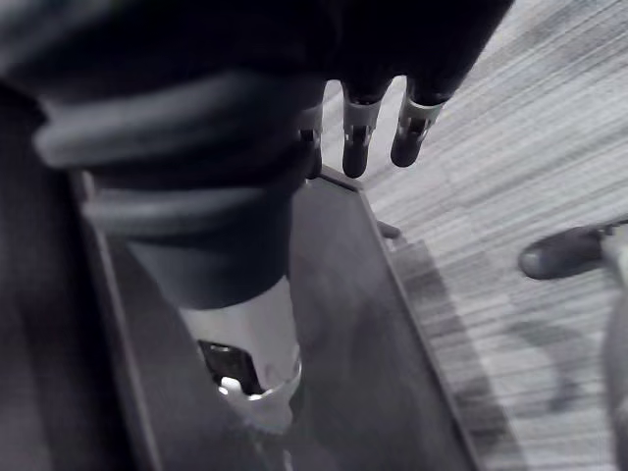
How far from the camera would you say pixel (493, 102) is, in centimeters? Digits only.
54.2

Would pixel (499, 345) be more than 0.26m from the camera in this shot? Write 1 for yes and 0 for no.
1

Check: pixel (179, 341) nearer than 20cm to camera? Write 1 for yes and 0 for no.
1

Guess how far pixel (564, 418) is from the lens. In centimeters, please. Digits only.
47.2

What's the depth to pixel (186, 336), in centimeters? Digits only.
12.1

